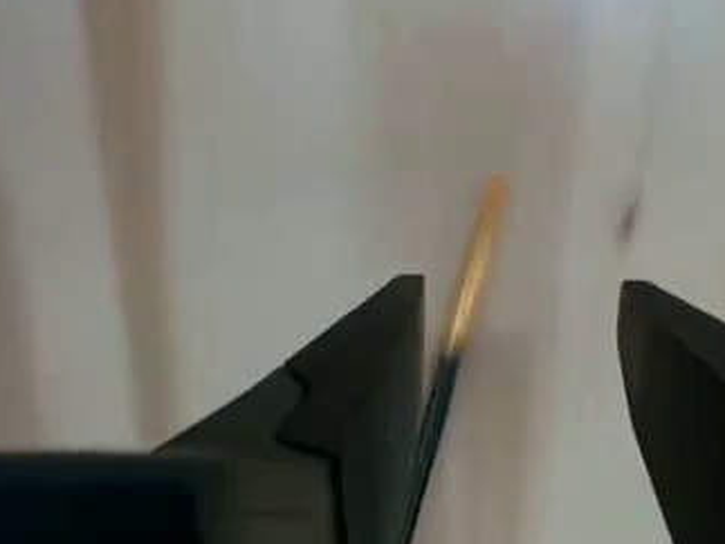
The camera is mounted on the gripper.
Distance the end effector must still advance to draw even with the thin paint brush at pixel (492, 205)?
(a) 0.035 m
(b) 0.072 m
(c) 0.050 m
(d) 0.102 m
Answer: (a)
